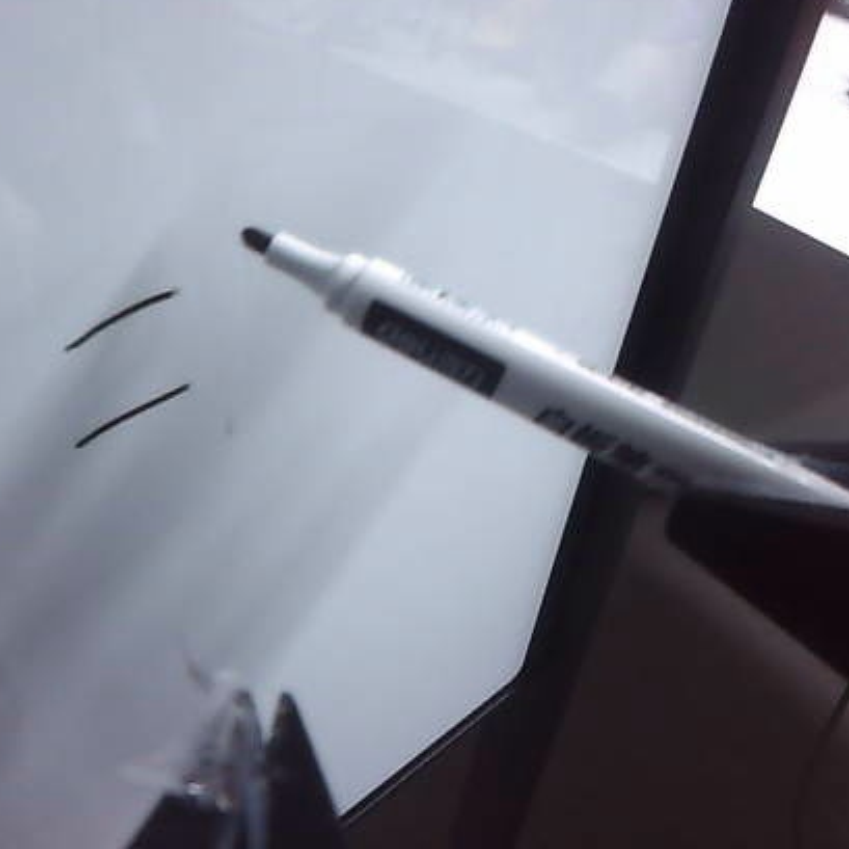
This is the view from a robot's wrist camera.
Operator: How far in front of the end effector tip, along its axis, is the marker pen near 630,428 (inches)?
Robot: about 3.0 inches
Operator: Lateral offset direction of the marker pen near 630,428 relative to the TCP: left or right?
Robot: right
